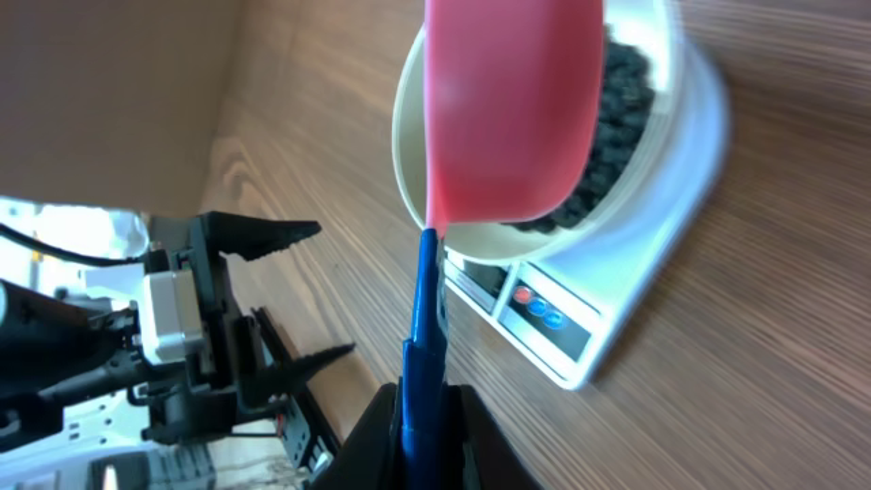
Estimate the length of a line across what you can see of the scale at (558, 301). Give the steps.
True span ≈ 18.4 cm
Edge pixels: (501, 331), (725, 135)
Apparent span = sqrt((725 - 501)^2 + (331 - 135)^2) = 298 px
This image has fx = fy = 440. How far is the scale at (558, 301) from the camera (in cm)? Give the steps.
Depth = focal length * true span / apparent span = 440 * 18.4 / 298 = 27.2 cm
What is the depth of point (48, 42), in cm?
67.5
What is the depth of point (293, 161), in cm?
61.9
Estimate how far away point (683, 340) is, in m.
0.251
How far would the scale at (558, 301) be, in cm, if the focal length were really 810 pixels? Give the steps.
Depth = focal length * true span / apparent span = 810 * 18.4 / 298 = 50.0 cm
